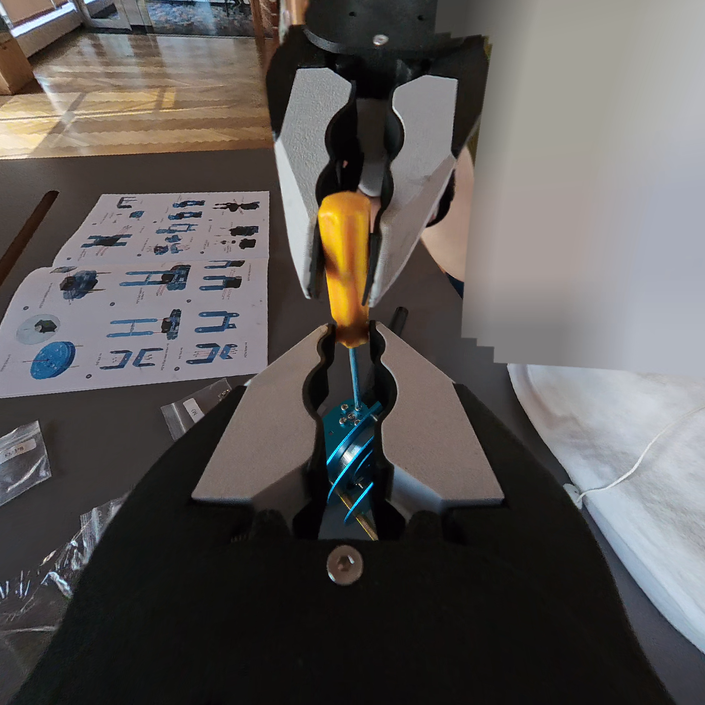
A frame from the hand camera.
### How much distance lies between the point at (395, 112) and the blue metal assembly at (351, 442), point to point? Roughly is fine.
around 6 in

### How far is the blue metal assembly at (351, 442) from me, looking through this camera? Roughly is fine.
around 7 in

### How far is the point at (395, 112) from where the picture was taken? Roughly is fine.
around 5 in

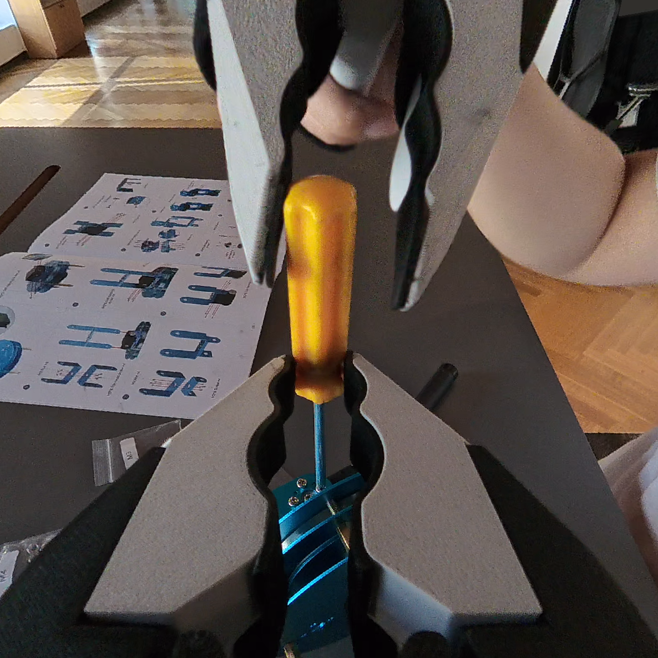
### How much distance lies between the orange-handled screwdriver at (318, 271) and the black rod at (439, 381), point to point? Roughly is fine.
around 11 in

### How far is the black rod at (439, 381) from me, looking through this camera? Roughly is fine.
around 14 in

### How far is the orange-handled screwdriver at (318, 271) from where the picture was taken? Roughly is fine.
around 4 in

